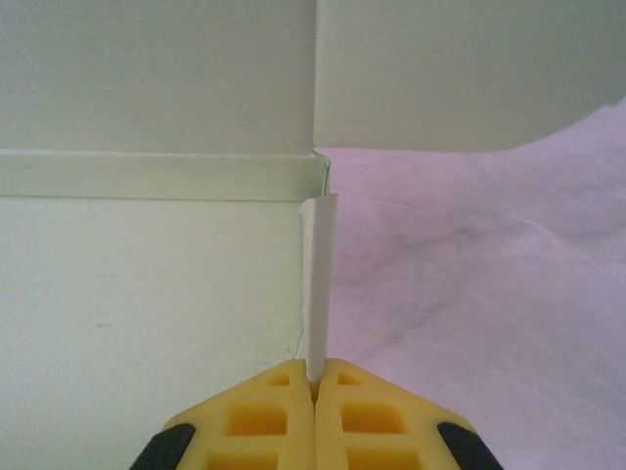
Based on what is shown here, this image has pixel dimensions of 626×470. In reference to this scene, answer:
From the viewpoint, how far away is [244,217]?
119mm

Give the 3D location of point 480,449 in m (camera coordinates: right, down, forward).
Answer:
(0.026, 0.032, 0.056)

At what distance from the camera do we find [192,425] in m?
0.064

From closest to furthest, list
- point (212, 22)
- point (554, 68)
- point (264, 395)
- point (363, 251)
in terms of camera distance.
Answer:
point (264, 395)
point (212, 22)
point (554, 68)
point (363, 251)

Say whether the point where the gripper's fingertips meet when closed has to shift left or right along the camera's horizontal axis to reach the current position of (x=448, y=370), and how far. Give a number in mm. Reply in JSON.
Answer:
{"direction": "right", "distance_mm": 58}

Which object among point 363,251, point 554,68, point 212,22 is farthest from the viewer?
point 363,251

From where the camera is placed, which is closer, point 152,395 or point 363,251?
point 152,395

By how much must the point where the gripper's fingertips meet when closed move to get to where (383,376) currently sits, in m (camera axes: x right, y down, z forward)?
(0.034, 0.031, 0.087)

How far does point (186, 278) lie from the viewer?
0.120 metres

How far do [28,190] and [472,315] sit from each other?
0.168m

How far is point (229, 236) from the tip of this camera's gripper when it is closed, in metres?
0.051

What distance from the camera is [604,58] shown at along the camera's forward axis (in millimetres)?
130

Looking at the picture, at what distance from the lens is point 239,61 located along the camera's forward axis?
11.9 centimetres

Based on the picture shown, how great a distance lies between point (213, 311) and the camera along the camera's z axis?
0.394ft

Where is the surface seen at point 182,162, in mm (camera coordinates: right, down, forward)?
(-39, -23, 118)

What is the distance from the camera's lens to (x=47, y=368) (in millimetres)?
123

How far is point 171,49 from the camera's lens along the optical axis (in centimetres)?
11.9

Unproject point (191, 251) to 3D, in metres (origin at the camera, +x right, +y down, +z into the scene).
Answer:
(-0.037, 0.005, 0.120)

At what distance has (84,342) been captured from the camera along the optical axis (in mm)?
122

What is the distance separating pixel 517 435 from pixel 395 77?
15.7cm

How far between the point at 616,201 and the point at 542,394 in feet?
0.243

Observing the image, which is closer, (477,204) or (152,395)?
(152,395)

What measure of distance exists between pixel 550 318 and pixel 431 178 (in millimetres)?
70

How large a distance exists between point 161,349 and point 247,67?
92 mm

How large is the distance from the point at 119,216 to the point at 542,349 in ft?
0.513

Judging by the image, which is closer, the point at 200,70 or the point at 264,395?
the point at 264,395

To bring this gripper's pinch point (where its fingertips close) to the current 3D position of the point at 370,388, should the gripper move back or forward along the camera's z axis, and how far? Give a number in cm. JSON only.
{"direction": "back", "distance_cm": 1.8}
